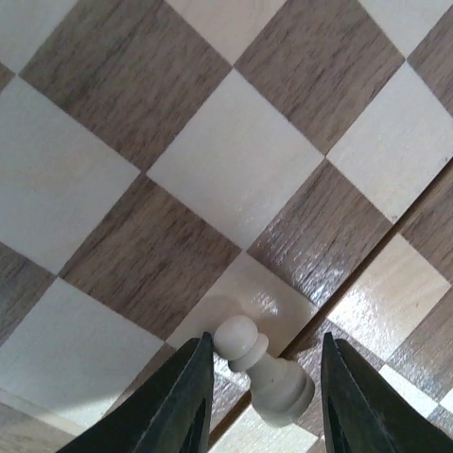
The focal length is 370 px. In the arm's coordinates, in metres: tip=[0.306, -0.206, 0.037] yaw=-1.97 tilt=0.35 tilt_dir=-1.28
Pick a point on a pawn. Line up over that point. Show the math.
Pawn: pixel (282, 390)
Where the gripper would land: (269, 357)
Gap right in the picture ≈ 0.003 m
Gap up in the picture ≈ -0.006 m
Picture right, in the arm's axes = (cos(yaw), sin(yaw)) = (cos(-1.97), sin(-1.97)) = (-0.389, -0.921)
Picture up, in the arm's axes = (-sin(yaw), cos(yaw)) = (0.921, -0.389)
Move = gap right × picture right + gap up × picture up = 0.003 × (-0.389, -0.921) + (-0.006) × (0.921, -0.389) = (-0.007, 0.000) m
Target = tip + move = (0.306, -0.206) + (-0.007, 0.000) = (0.299, -0.206) m
Length of the move = √((-0.007)² + 0.000²) = 0.007 m
Lined up before moving (within 0.02 m)? 0.007 < 0.02, so yes
